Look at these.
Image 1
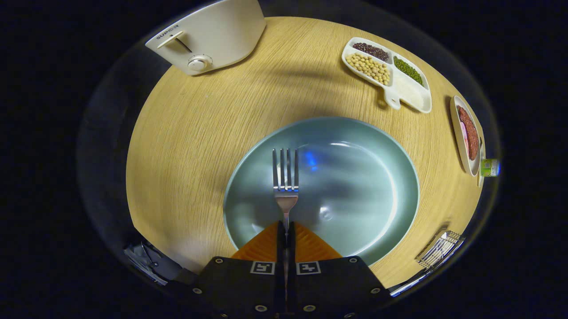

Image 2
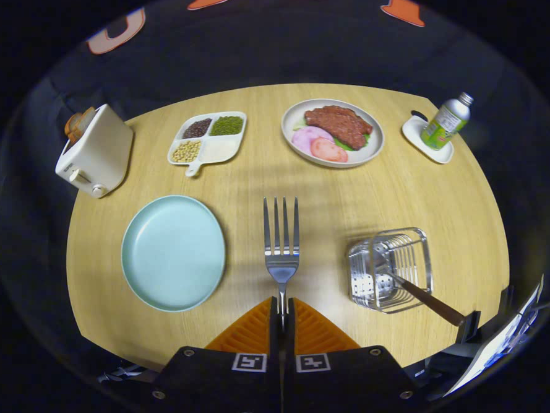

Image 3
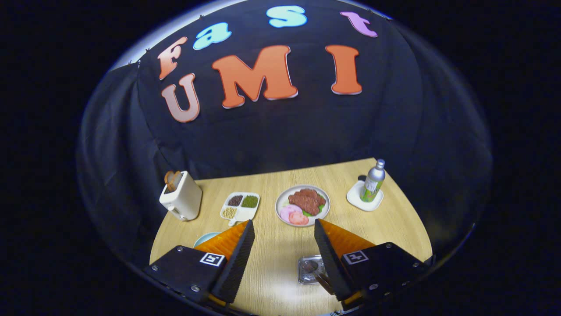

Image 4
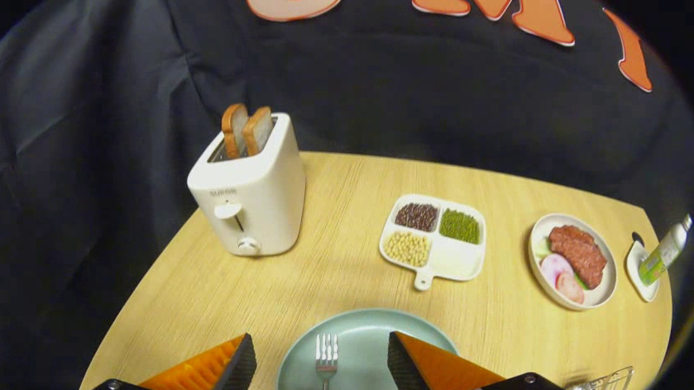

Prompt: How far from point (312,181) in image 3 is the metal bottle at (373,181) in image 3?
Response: 11.7 inches

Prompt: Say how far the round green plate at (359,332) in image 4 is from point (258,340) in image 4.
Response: 5.2 inches

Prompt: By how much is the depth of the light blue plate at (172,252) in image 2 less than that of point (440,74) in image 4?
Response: 8.7 inches

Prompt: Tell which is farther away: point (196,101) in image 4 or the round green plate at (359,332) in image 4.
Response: point (196,101) in image 4

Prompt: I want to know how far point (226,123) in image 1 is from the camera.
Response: 6.4 inches

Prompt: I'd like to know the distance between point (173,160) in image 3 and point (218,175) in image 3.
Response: 15.7 inches

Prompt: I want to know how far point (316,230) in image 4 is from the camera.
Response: 17.8 inches

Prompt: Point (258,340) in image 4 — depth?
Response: 11.1 inches

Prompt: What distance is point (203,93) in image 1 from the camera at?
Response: 6.5 inches

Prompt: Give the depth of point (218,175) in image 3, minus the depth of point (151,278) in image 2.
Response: 25.1 inches

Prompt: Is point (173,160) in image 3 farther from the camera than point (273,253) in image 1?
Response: yes

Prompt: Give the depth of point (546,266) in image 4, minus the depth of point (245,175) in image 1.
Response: 7.5 inches

